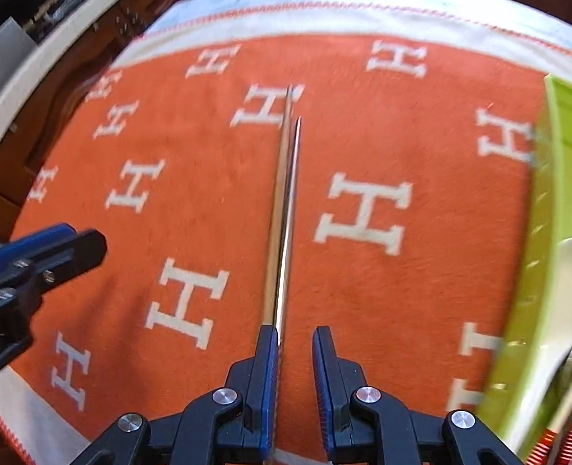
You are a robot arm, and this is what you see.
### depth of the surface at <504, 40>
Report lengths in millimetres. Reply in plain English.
I'd estimate 249 mm.

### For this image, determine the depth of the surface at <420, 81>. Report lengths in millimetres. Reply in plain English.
240 mm from the camera.

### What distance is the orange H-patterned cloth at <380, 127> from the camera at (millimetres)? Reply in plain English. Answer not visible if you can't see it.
227 mm from the camera.

